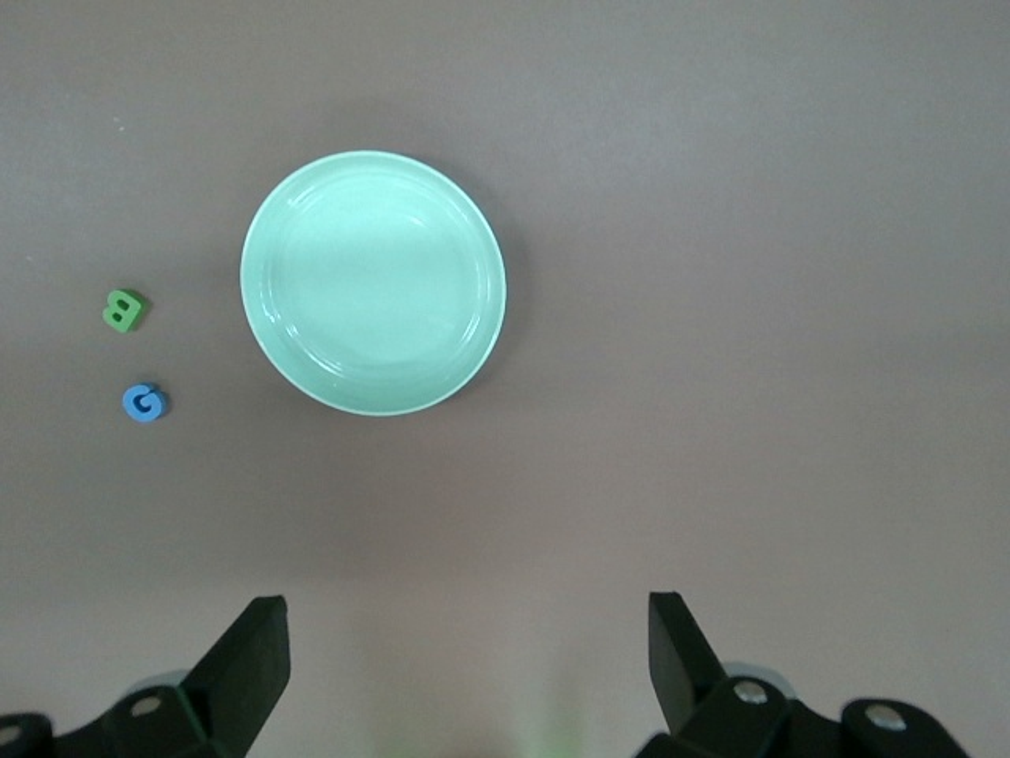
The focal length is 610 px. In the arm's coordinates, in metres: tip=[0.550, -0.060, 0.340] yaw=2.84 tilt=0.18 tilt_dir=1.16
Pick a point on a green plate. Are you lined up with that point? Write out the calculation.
Green plate: at (373, 277)
Going straight down, the gripper lands at: (497, 338)
Error right in the picture ≈ -0.097 m
Error up in the picture ≈ 0.045 m
Picture right, in the arm's axes = (cos(yaw), sin(yaw)) = (cos(2.84), sin(2.84)) = (-0.955, 0.297)
Picture up, in the arm's axes = (-sin(yaw), cos(yaw)) = (-0.297, -0.955)
Move = error right · picture right + error up · picture up = -0.097 · (-0.955, 0.297) + 0.045 · (-0.297, -0.955) = (0.079, -0.072) m
Goal = tip + move = (0.550, -0.060) + (0.079, -0.072) = (0.629, -0.132) m
Length of the move = √(0.079² + (-0.072)²) = 0.107 m
Lined up (within 0.02 m)? 0.107 ≥ 0.02, so no
